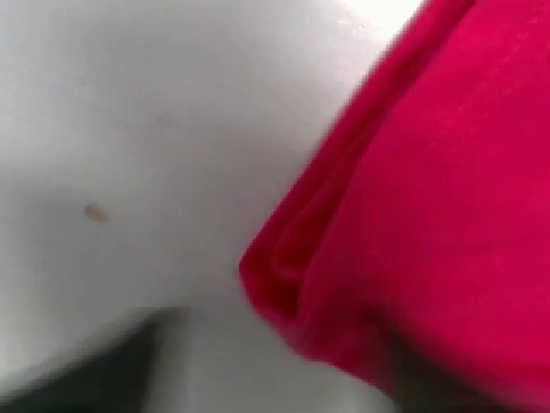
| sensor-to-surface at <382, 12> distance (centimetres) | 12.2 |
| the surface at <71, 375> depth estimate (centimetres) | 9.6 |
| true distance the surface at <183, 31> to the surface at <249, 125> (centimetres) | 2.4 |
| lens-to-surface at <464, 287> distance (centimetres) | 14.8 |
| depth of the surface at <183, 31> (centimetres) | 12.3 |
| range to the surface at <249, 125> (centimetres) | 13.1 |
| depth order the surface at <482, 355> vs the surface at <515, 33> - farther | surface at <482, 355> |
